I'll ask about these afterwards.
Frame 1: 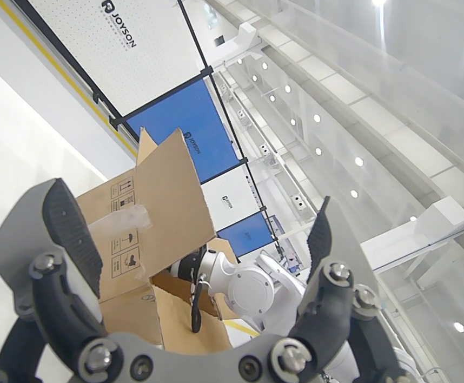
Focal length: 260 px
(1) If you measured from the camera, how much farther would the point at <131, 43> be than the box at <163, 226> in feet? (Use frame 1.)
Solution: Along the optical axis, the point at <131, 43> is offset behind the box at <163, 226> by 5.7 feet.
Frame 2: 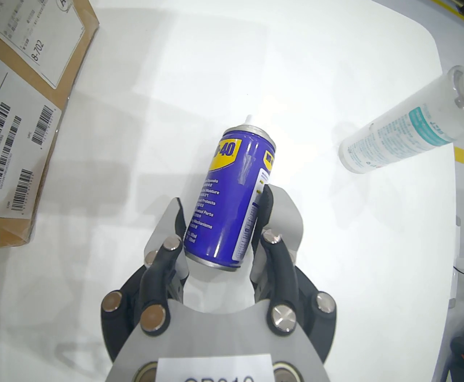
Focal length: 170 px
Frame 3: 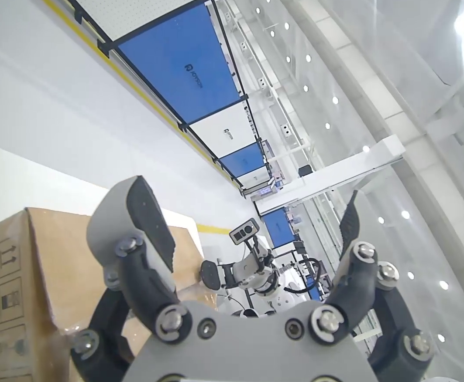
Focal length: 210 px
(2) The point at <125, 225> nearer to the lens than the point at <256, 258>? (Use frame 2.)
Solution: No
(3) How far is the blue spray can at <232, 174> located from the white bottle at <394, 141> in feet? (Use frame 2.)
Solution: The estimated distance from the white bottle at <394, 141> to the blue spray can at <232, 174> is 0.4 feet.
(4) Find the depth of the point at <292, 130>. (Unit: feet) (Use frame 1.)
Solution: From where the picture was taken, the point at <292, 130> is about 26.3 feet away.
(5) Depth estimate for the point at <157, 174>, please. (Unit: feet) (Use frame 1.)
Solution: From where the picture was taken, the point at <157, 174> is about 1.4 feet away.
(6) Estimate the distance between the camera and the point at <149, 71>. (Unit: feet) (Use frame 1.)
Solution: The distance between the lens and the point at <149, 71> is 7.7 feet.
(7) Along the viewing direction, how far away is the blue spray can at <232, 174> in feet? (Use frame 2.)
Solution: Along the camera's viewing axis, the blue spray can at <232, 174> is 0.3 feet out.
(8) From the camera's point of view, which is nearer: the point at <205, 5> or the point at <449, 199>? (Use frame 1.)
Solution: Of the point at <449, 199> and the point at <205, 5>, the one nearer the lens is the point at <449, 199>.
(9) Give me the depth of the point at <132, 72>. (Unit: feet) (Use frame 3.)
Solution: The distance from the camera to the point at <132, 72> is 7.9 feet.
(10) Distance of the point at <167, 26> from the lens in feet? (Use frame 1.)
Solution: The camera sees the point at <167, 26> at a depth of 7.0 feet.
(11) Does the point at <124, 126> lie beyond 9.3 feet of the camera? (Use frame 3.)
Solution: No
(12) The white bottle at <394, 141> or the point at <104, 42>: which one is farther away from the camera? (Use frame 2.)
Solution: Of the white bottle at <394, 141> and the point at <104, 42>, the one with the larger depth is the point at <104, 42>.
